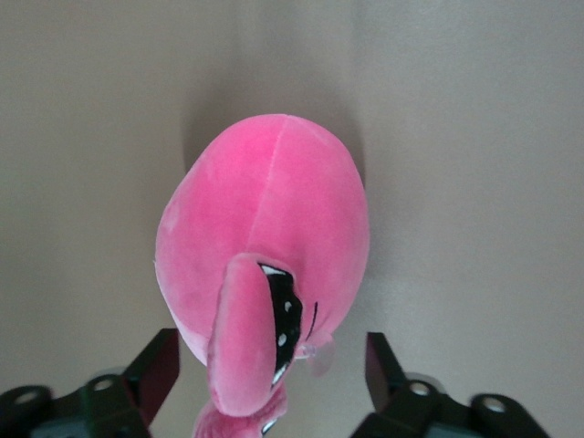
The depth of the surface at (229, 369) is 13.3 cm.
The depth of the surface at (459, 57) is 24.2 cm.
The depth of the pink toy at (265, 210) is 18.0 cm.
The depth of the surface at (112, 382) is 11.1 cm.
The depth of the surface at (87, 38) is 29.0 cm.
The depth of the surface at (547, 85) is 23.8 cm.
